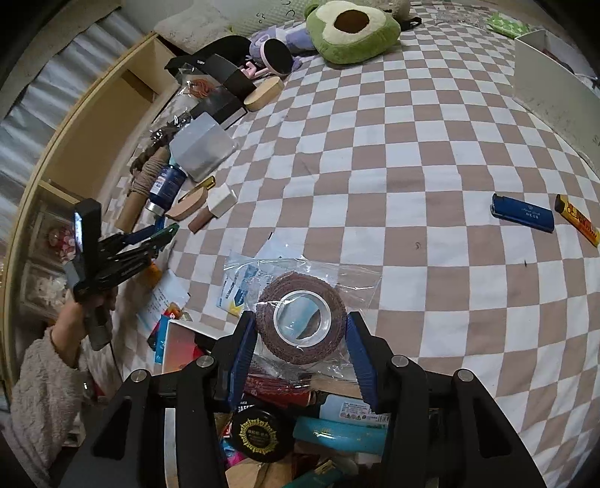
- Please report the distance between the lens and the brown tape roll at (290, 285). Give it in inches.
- 4.8 in.
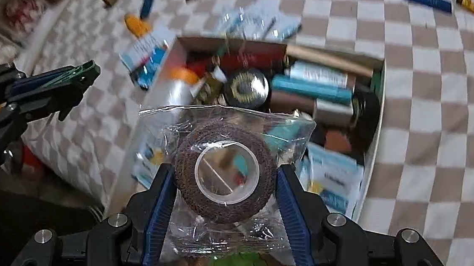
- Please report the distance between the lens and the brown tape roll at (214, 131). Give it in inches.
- 4.8 in.
